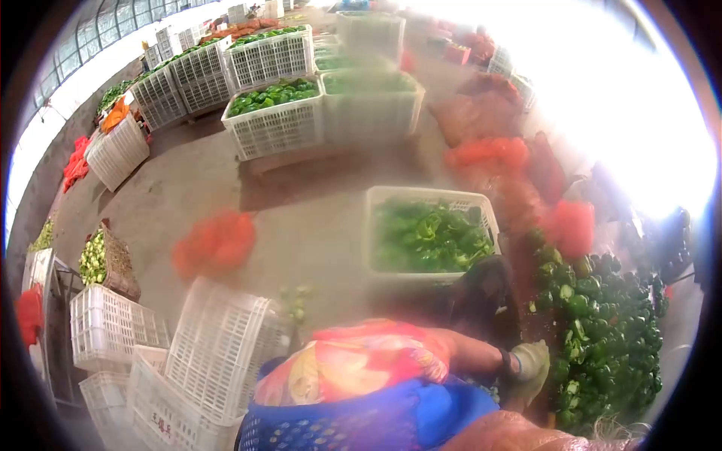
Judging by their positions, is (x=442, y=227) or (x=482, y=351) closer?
(x=482, y=351)

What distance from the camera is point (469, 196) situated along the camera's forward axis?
868 millimetres

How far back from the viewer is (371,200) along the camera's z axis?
797 mm

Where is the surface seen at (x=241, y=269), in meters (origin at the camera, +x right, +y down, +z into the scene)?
(-0.537, 0.180, 0.968)

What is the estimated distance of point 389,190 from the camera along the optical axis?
2.632ft

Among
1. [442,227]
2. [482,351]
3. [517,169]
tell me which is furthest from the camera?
[517,169]

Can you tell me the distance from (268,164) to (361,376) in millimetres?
1180

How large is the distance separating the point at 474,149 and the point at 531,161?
318mm

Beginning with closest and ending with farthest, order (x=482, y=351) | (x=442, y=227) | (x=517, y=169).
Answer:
(x=482, y=351) → (x=442, y=227) → (x=517, y=169)

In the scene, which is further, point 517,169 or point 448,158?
point 448,158

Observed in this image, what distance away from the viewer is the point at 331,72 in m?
1.079

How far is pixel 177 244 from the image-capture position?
0.947 m

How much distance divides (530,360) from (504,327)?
0.197m

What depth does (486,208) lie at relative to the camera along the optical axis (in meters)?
0.833

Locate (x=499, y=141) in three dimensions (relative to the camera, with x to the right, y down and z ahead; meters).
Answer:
(0.773, -0.484, 1.015)

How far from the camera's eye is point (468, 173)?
0.967 m

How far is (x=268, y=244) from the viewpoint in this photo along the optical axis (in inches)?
40.58

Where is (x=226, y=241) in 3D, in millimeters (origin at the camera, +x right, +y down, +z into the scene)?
(-639, 53, 1003)

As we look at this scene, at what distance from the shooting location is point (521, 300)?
0.549m

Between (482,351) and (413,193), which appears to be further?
(413,193)

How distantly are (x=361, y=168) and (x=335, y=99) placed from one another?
374mm

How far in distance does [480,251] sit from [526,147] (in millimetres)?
709

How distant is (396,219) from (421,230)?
0.094 meters
